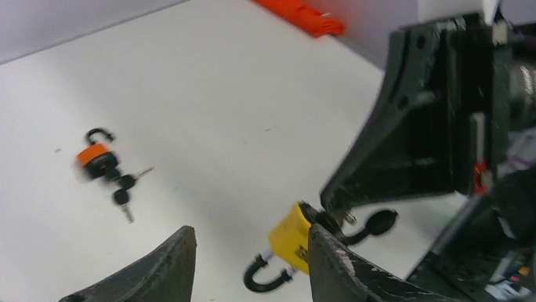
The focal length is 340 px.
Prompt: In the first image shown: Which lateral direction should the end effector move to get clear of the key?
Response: Right

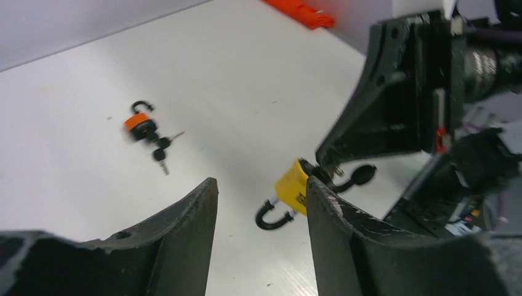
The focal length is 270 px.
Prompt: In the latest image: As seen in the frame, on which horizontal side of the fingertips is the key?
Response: Left

